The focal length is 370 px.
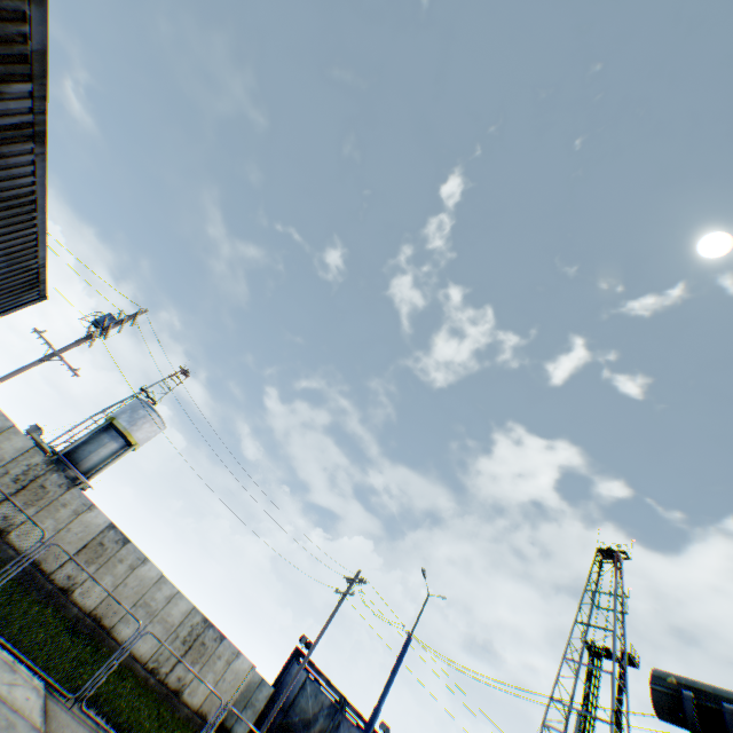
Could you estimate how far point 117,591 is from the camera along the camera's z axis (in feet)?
56.6

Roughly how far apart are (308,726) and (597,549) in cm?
3853

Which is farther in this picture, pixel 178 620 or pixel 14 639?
pixel 178 620

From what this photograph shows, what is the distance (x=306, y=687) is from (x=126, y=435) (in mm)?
25147

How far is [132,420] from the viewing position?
34062 millimetres

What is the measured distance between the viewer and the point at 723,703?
6.24 m

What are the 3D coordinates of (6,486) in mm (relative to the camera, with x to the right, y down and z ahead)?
(-15479, 5143, 15750)

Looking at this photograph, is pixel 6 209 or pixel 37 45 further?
pixel 6 209

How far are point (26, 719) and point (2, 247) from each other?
389 inches

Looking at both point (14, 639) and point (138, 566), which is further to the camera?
point (138, 566)

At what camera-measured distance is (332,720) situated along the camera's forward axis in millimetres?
25453

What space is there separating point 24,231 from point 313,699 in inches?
1219

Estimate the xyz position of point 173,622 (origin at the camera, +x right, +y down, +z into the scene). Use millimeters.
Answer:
(-9651, 12801, 18328)

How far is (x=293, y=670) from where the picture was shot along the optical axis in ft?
80.4

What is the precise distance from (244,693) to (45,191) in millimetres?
27942

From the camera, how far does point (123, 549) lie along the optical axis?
17.8 meters

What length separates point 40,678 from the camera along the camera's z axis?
962 centimetres

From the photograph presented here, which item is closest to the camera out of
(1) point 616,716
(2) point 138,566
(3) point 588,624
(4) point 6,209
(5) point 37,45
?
(5) point 37,45

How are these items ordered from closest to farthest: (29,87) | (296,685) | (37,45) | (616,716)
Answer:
(37,45), (29,87), (296,685), (616,716)

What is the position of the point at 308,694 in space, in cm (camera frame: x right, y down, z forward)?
(-392, 2223, 2483)

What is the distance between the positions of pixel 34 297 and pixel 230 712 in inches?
990

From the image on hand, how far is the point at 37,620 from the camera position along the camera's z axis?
40.8ft

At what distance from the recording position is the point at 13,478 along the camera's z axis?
15945 mm
